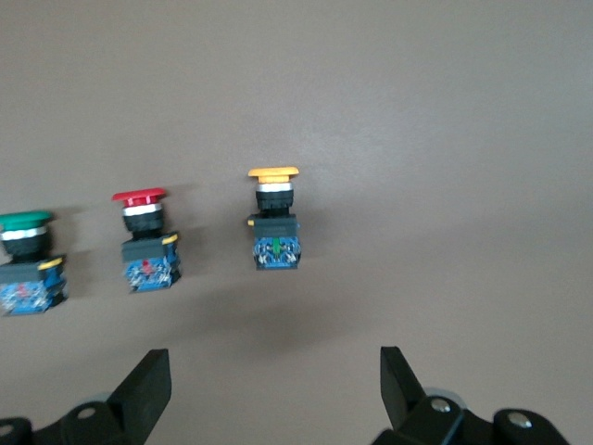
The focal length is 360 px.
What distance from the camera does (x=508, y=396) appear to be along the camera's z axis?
0.328 meters

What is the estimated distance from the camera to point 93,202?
303 millimetres

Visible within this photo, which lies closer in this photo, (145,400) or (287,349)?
(145,400)

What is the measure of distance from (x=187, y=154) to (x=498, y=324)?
31.4 centimetres

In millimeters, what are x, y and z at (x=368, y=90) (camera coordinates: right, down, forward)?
(58, -112, 301)

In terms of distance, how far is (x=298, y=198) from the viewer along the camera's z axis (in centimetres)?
30.8

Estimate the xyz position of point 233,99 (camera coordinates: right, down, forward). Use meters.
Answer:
(-0.054, -0.104, 0.299)

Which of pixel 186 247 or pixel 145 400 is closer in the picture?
pixel 145 400

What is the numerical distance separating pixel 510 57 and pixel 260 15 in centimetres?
21.2

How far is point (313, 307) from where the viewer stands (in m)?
0.317

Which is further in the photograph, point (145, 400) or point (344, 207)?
point (344, 207)

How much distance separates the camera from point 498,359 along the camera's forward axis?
325 millimetres

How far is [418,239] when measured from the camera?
31.4cm

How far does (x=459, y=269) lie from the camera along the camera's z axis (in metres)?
0.317

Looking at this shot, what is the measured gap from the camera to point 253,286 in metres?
0.314

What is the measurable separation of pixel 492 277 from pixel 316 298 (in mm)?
158

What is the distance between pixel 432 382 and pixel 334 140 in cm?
23.5
